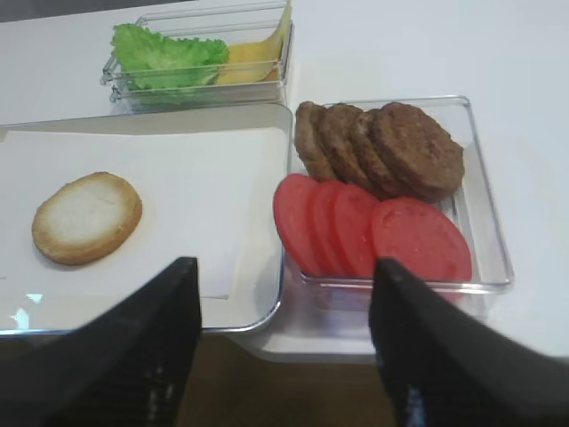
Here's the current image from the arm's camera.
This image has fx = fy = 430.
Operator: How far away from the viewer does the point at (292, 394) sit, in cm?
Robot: About 101.4 centimetres from the camera.
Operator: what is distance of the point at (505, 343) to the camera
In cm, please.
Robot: 7.4 centimetres.
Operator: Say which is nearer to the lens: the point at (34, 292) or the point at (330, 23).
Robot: the point at (34, 292)
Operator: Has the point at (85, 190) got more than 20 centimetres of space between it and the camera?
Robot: Yes
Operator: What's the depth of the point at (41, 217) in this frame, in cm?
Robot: Close to 40.0 centimetres.
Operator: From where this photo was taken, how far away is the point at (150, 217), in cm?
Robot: It's 40.4 centimetres away.
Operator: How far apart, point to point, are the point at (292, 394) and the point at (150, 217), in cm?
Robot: 76.2 centimetres
